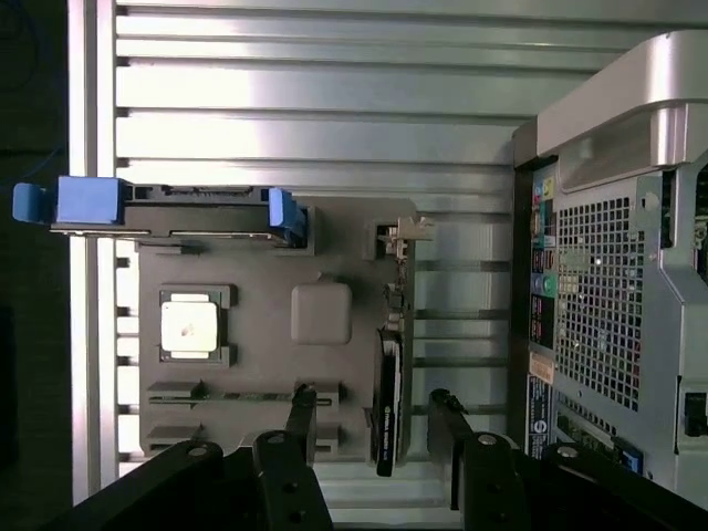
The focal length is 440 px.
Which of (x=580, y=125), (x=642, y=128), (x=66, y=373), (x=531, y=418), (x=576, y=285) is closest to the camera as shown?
(x=642, y=128)

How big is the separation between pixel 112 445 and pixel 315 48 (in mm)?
363

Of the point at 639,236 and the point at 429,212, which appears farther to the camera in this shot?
the point at 429,212

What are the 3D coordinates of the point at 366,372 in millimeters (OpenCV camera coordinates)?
(11, 82, 352)

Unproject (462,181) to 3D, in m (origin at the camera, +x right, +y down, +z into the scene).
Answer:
(0.090, -0.072, 0.355)

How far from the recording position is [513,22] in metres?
0.349

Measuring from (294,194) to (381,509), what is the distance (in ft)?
0.889

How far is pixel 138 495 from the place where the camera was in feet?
0.257

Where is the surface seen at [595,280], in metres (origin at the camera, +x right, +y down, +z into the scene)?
(0.144, 0.006, 0.256)

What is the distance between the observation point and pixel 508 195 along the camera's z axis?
1.168 ft

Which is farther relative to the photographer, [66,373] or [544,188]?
[66,373]

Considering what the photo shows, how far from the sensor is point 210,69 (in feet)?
1.142

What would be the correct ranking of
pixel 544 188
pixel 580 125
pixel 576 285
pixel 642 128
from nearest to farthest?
pixel 642 128 → pixel 580 125 → pixel 576 285 → pixel 544 188

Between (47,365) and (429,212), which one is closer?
(429,212)

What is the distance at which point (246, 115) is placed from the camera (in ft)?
1.146

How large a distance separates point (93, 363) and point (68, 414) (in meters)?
1.076

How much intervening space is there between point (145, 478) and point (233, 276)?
26.7 cm

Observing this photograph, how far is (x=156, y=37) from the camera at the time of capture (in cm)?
34.8

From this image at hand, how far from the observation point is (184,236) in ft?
0.654

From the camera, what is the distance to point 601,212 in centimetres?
25.0

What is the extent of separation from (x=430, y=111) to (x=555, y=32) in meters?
0.121

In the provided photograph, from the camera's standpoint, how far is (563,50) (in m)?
0.351

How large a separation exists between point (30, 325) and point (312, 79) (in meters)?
1.244
